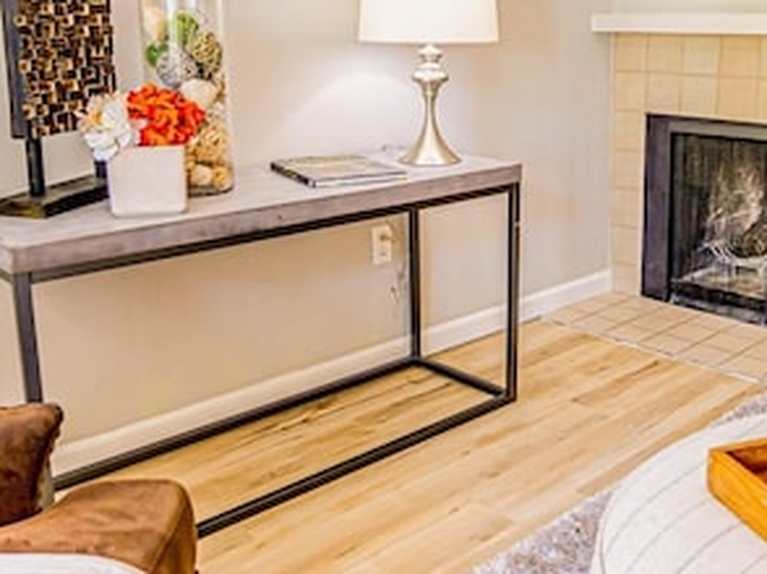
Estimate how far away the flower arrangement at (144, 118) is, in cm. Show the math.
Edge pixels: (81, 130), (205, 109)
Real size ≈ 24.6 cm
Size in the image = √((205 − 81)² + (130 − 109)²) = 126 px
Focal length ≈ 940 px
Distance from the camera = focal length × real size / size in the image = 940 × 24.6 / 126 = 183.5 cm
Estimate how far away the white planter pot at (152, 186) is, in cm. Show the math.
Edge pixels: (107, 181), (187, 181)
Real size ≈ 15.7 cm
Size in the image = 187 − 107 = 80 px
Distance from the camera = focal length × real size / size in the image = 940 × 15.7 / 80 = 184.5 cm
